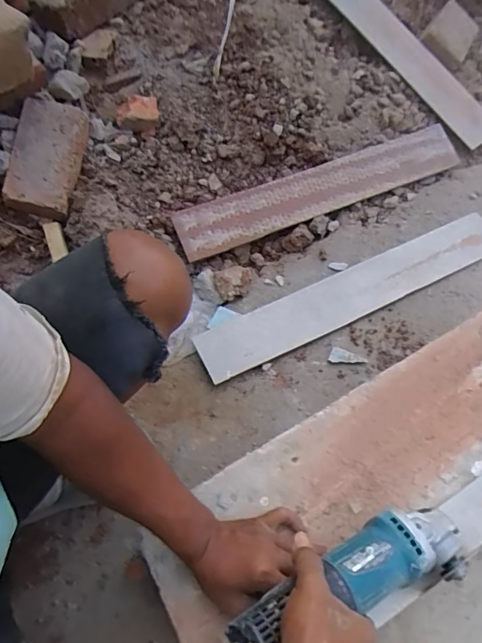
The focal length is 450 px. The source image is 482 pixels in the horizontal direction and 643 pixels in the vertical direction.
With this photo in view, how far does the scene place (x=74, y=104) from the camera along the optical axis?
2.680 ft

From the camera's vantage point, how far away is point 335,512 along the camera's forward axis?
1.719 ft

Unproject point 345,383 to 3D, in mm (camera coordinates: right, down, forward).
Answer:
(166, 99, 718)

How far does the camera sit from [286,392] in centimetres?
71.7

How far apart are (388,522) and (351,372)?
1.005 feet

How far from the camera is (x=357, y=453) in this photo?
0.556 m

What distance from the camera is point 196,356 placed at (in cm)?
76.2

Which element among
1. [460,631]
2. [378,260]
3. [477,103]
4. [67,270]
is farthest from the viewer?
[477,103]

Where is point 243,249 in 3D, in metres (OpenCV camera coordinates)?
(0.005, -0.139, 0.867)

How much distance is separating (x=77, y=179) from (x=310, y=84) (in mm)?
551

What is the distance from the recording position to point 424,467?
0.545 metres

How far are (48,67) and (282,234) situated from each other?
1.661ft

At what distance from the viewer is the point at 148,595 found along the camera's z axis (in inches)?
22.78

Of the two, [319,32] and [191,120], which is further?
[319,32]

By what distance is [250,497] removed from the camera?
0.539 metres

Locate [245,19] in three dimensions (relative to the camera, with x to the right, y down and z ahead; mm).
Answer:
(10, -666, 993)

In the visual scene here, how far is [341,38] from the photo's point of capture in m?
1.071

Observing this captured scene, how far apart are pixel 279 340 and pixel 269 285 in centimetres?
13.5

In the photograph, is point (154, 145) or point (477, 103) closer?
point (154, 145)

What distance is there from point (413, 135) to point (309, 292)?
0.448 metres

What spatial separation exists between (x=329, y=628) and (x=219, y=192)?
73.9 cm

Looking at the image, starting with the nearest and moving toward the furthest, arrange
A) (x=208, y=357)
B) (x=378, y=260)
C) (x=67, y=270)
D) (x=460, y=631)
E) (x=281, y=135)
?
(x=67, y=270) < (x=460, y=631) < (x=208, y=357) < (x=378, y=260) < (x=281, y=135)
